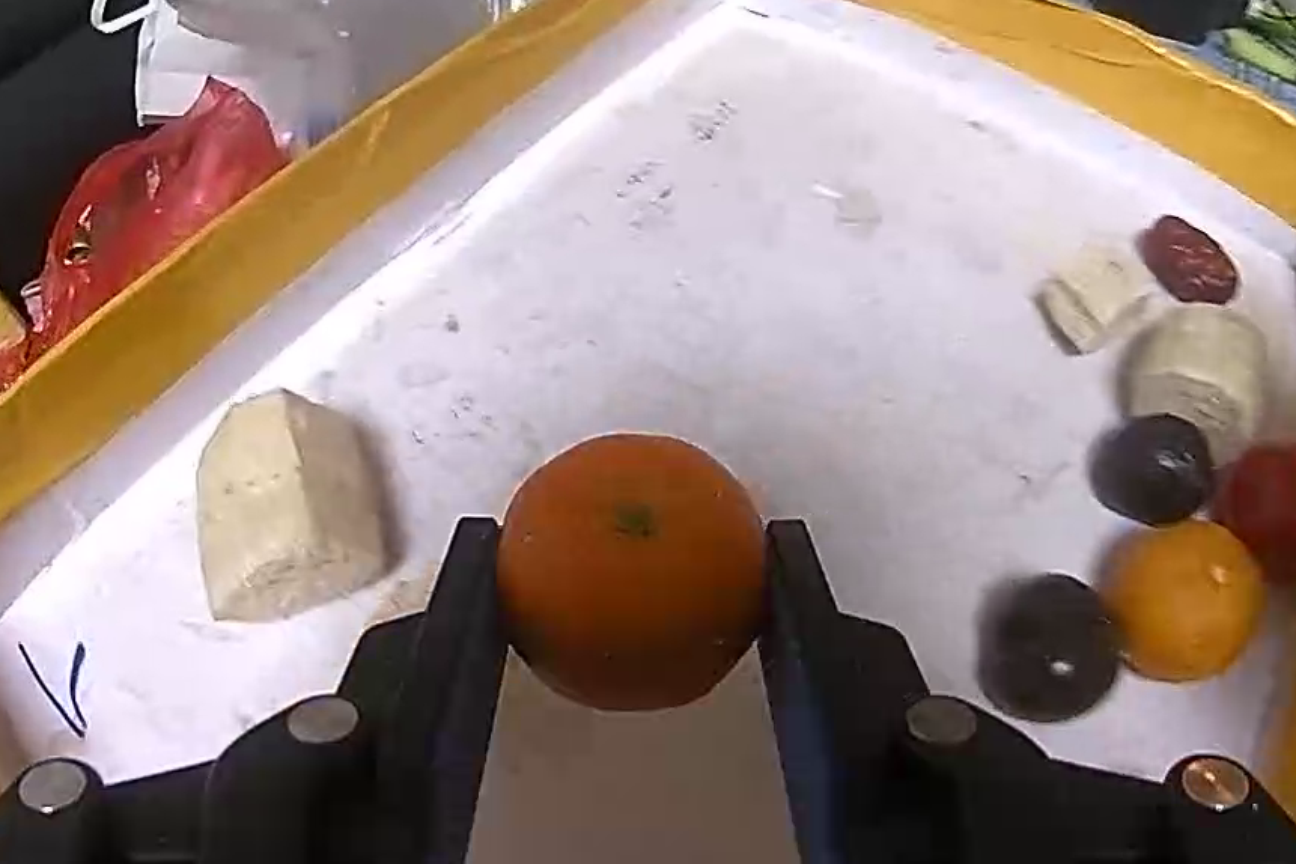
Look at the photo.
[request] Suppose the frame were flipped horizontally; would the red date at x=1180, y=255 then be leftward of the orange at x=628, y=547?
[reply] yes
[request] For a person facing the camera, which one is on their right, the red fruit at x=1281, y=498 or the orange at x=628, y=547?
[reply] the orange
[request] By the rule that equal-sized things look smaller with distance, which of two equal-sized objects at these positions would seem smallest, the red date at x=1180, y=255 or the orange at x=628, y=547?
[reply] the red date
